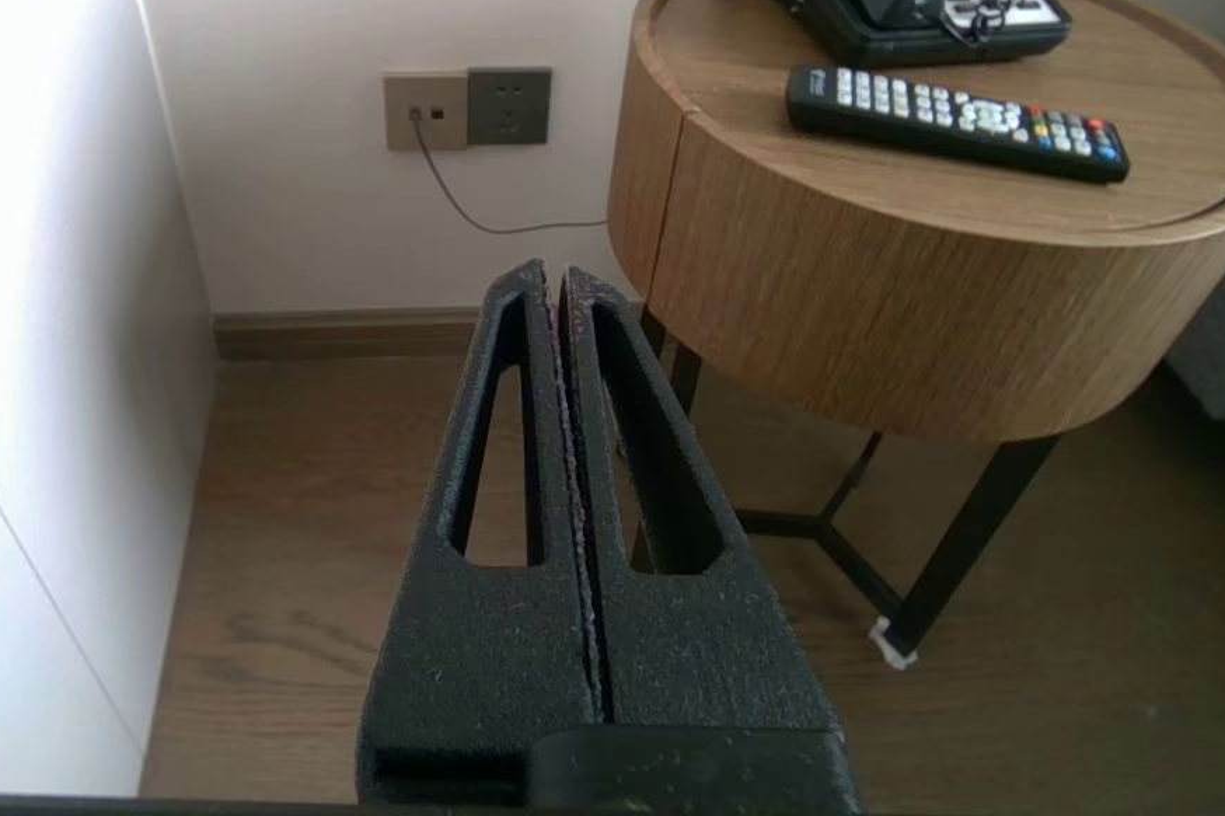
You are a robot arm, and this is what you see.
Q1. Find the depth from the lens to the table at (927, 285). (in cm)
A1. The range from the camera to the table at (927, 285) is 46.9 centimeters.

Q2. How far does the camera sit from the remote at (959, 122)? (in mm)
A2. The remote at (959, 122) sits 493 millimeters from the camera.

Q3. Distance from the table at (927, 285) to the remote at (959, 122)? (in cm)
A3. The remote at (959, 122) and the table at (927, 285) are 9.7 centimeters apart.

